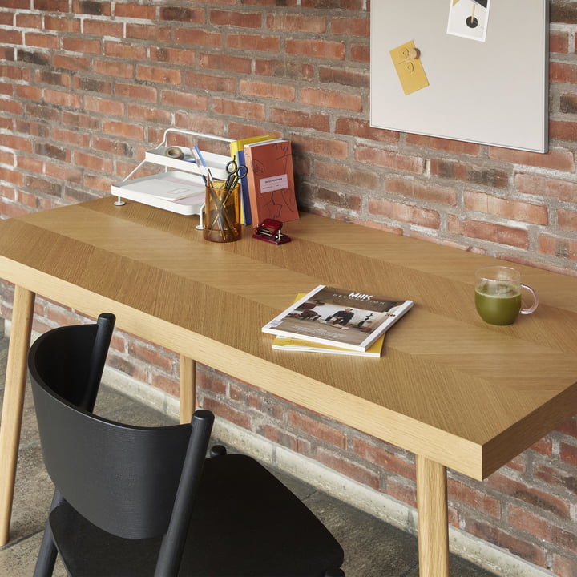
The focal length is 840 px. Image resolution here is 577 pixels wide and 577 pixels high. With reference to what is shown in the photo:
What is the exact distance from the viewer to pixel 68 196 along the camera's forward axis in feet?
10.7

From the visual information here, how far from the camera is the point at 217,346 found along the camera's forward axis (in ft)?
5.41

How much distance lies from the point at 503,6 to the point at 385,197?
611 mm

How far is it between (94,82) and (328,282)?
4.90 feet

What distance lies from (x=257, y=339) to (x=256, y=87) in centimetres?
111

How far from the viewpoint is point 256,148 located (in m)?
2.31

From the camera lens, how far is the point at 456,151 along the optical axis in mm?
2123

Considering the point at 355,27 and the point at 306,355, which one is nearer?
the point at 306,355

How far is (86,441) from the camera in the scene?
129 cm

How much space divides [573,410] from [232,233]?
1065 mm

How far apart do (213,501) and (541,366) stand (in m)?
0.69

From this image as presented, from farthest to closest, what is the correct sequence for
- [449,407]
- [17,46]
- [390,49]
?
[17,46], [390,49], [449,407]

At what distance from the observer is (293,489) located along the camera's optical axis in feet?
8.82

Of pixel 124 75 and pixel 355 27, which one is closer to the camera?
pixel 355 27

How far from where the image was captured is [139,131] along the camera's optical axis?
9.51 feet

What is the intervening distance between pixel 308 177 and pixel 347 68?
0.35 meters

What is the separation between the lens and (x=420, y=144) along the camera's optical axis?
7.20 feet

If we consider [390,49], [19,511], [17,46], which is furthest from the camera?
[17,46]

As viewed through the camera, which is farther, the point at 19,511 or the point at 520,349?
the point at 19,511

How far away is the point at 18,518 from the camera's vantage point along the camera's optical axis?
8.25ft

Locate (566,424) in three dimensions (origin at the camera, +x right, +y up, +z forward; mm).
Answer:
(680, -333, 2051)

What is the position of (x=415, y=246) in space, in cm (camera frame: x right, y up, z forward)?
(34, 11, 222)

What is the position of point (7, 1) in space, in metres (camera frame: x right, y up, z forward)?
(-1.08, 1.10, 3.22)
